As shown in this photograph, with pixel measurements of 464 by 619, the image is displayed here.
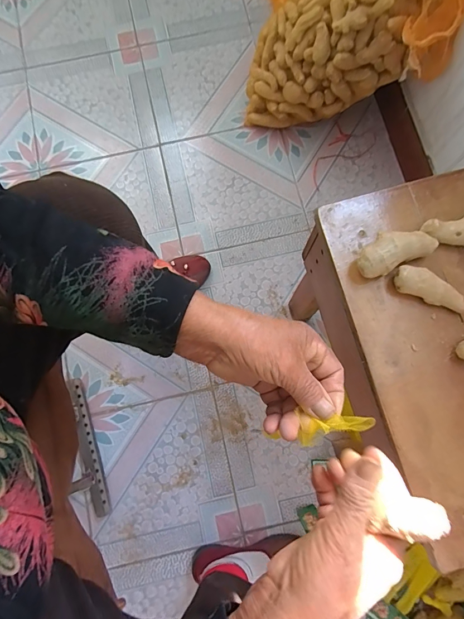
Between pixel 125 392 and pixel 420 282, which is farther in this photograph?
pixel 125 392

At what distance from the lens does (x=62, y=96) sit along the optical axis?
3.270ft

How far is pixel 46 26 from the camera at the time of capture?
3.600ft

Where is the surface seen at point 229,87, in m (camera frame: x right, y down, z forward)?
(-0.007, -0.582, 0.953)

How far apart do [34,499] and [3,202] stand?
20.7 cm

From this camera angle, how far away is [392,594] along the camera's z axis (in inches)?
24.51

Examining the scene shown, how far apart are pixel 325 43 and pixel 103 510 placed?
1.015 meters

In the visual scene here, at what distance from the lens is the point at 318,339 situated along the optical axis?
27.3 cm

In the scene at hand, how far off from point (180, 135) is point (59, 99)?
0.372m

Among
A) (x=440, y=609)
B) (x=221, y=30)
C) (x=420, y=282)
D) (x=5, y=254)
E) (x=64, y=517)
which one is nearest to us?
(x=5, y=254)

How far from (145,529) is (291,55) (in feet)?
3.372

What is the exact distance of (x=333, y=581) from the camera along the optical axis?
198 mm

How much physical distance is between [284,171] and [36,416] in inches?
29.74

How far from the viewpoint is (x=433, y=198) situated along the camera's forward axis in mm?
409

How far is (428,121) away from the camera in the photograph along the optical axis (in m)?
0.752

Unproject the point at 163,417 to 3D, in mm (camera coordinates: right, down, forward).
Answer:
(-148, 233, 733)

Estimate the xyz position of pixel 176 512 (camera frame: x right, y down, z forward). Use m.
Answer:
(-0.113, 0.415, 0.688)

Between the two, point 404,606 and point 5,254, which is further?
point 404,606

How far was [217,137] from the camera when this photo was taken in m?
0.929

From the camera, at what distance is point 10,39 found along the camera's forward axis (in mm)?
1110

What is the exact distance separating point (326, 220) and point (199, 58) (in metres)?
0.858

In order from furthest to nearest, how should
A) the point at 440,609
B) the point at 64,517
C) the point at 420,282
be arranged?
the point at 440,609 > the point at 64,517 > the point at 420,282

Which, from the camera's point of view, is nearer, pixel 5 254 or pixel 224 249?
pixel 5 254
